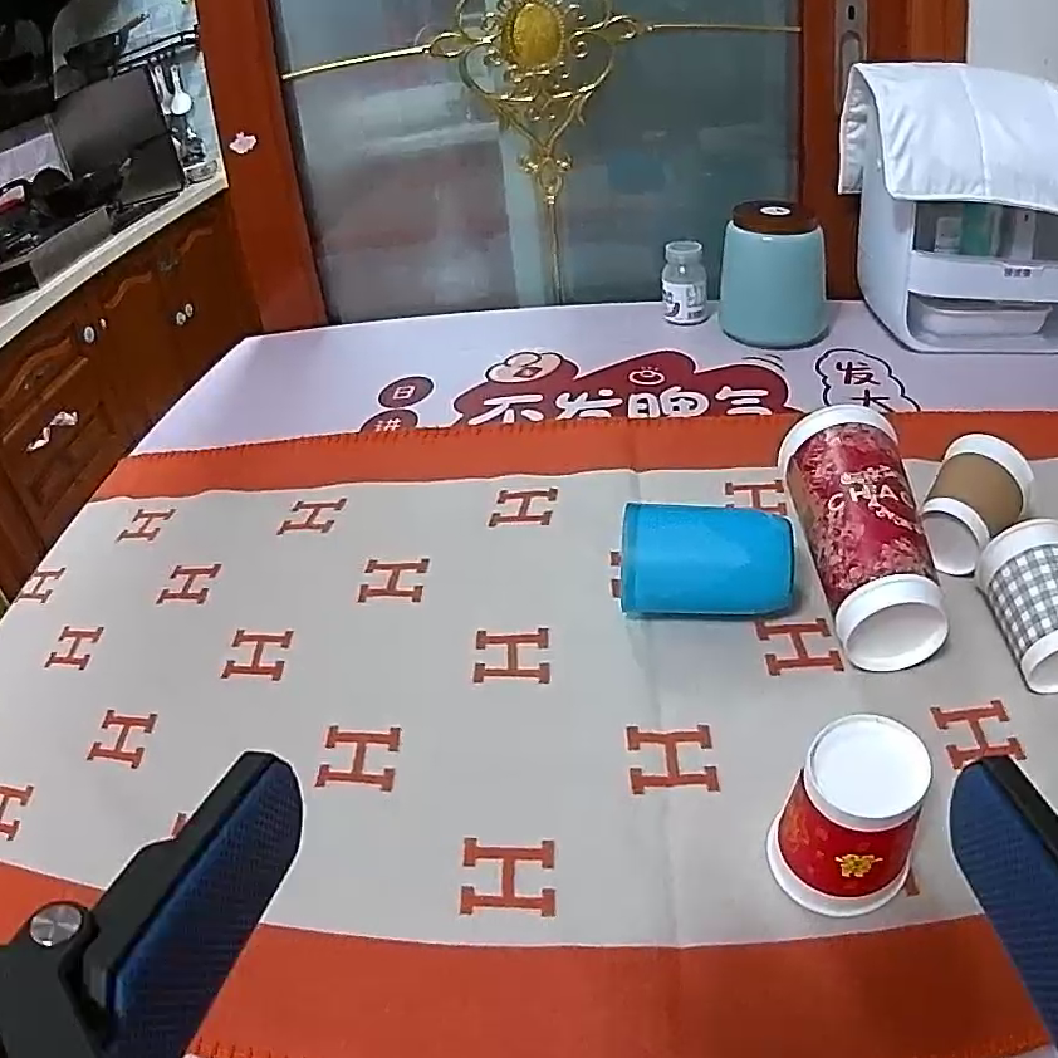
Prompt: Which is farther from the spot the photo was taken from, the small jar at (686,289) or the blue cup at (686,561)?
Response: the small jar

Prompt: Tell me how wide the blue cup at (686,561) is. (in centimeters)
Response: approx. 6.6cm

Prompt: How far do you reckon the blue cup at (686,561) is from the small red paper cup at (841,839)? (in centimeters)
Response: approx. 19.9cm

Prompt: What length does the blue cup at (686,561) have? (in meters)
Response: approx. 0.102m

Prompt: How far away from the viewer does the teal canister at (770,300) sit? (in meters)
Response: approx. 0.750m

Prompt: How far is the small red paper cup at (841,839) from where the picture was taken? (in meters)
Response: approx. 0.296m

